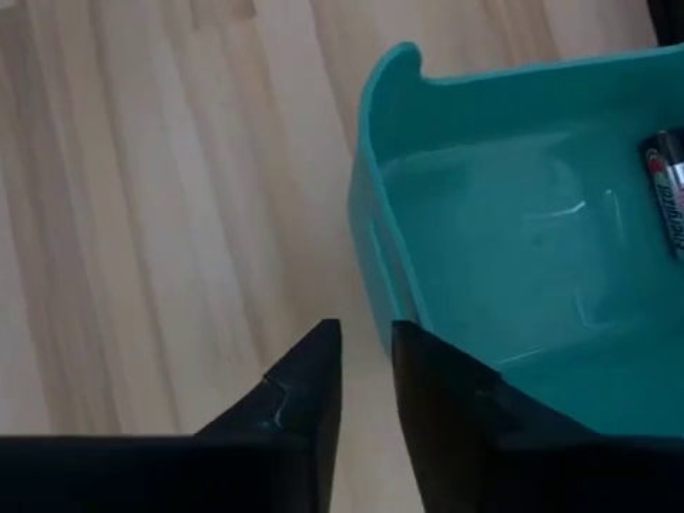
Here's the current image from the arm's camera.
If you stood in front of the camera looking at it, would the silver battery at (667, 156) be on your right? no
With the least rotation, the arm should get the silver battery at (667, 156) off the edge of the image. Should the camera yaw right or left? left
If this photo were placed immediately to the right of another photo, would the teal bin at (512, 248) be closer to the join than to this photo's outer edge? no
